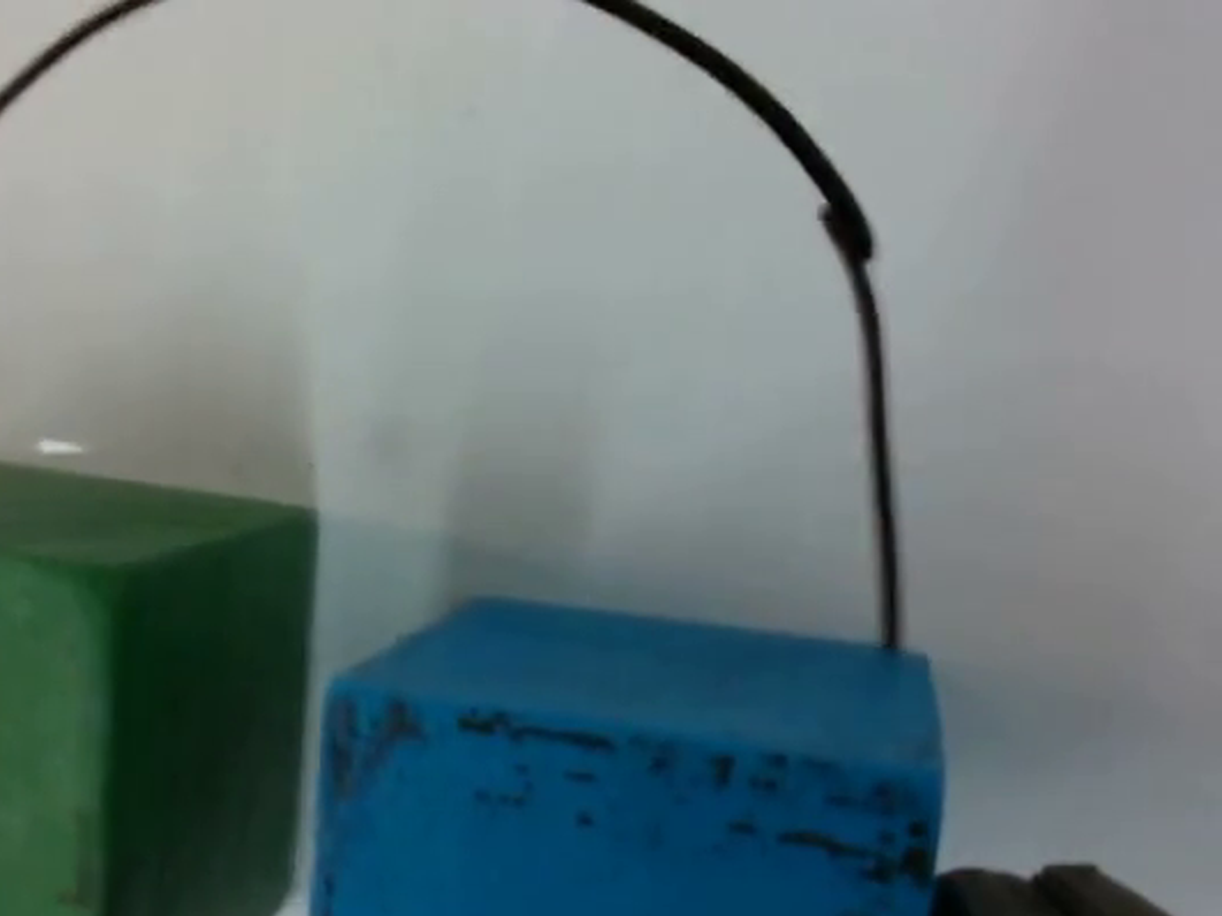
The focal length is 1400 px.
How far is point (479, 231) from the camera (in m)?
0.16
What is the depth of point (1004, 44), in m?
0.14
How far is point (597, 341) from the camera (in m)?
0.16
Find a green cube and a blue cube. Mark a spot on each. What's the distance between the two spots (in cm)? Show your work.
Green cube: at (28, 677), depth ~ 12.6 cm
Blue cube: at (627, 850), depth ~ 10.9 cm
Offset in the image plane ~ 5.3 cm
Depth offset = 12.6 - 10.9 = 1.7 cm
Distance = sqrt(offset in the image plane**2 + depth offset**2) = sqrt(5.3**2 + 1.7**2) = 5.6 cm
